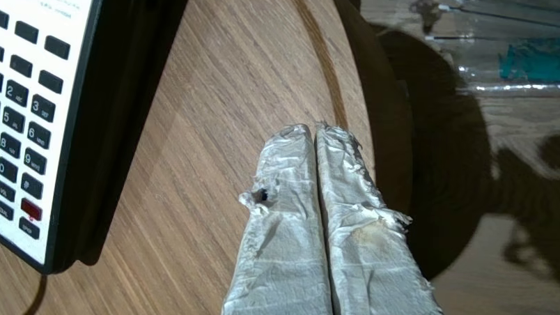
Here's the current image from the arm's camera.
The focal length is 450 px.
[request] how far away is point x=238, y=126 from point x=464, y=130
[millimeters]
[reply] 634 mm.
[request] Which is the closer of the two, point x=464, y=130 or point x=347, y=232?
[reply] Point x=347, y=232.
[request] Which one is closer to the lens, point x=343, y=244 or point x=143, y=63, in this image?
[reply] Point x=343, y=244.
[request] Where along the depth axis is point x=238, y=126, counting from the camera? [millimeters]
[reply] 219 mm.
